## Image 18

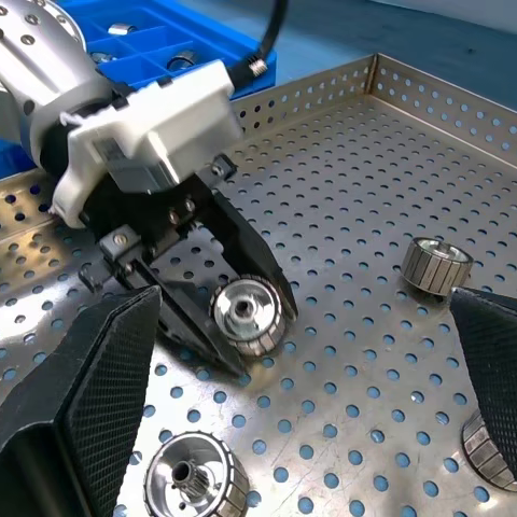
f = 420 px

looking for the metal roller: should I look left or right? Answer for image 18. right
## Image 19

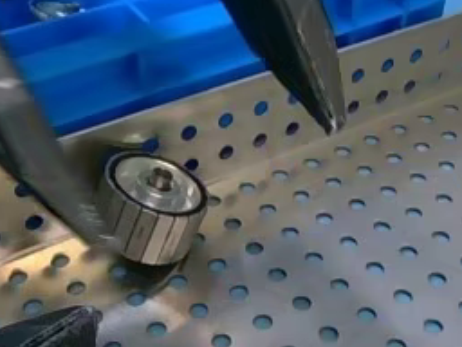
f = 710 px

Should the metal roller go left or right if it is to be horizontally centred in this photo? right
